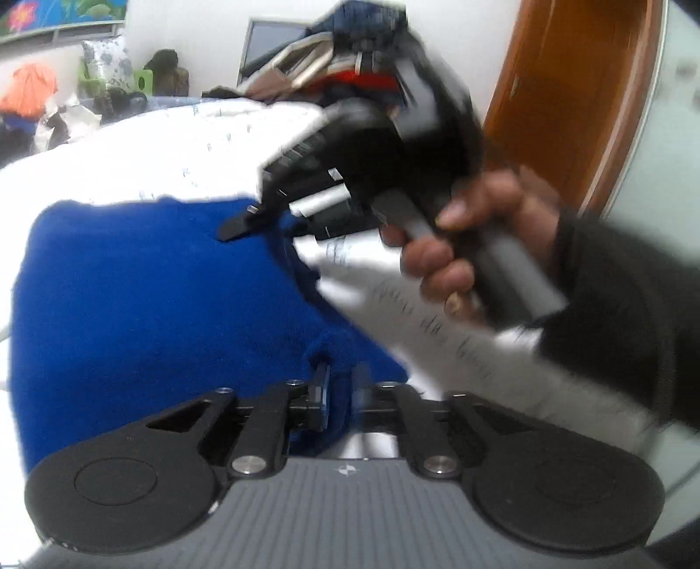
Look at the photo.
Prompt: Depth reading at the surface at (285, 464), in cm?
Response: About 6.0 cm

Prompt: please estimate depth for the surface at (602, 177)
[cm]
Response: About 155.1 cm

Prompt: Guess how far the surface at (185, 192) is from the lens. [cm]
Response: About 32.1 cm

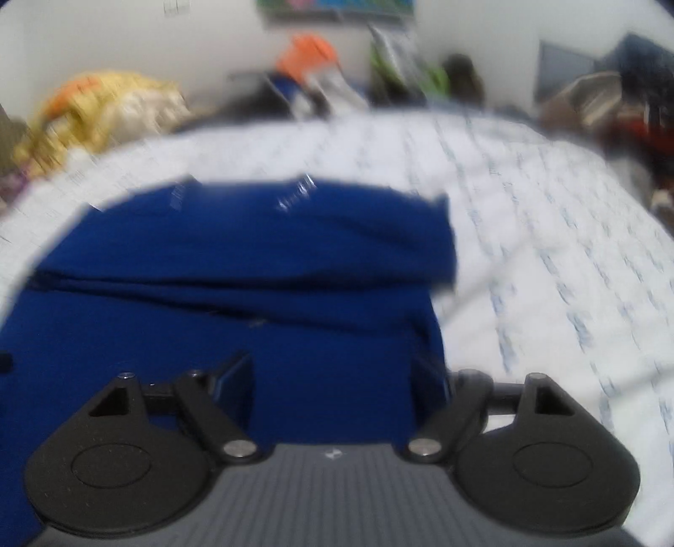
Prompt: Depth reading at the surface at (151, 86), in cm?
Response: About 69.1 cm

Prompt: please estimate depth for the surface at (335, 279)
[cm]
Response: About 20.1 cm

Prompt: Guess how far the surface at (257, 338) is from the lens. [cm]
Response: About 17.6 cm

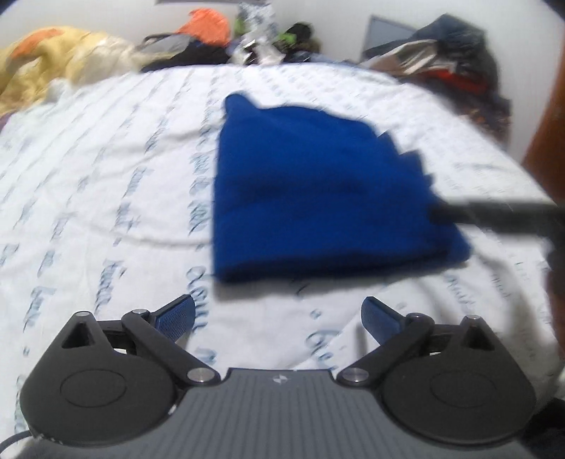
Prompt: Depth reading at the surface at (495, 164), in cm?
Response: About 42.6 cm

Prompt: please estimate depth for the surface at (134, 119)
[cm]
Response: About 32.3 cm

Prompt: Guess how far the surface at (134, 248) is from the lens. [cm]
Response: About 16.4 cm

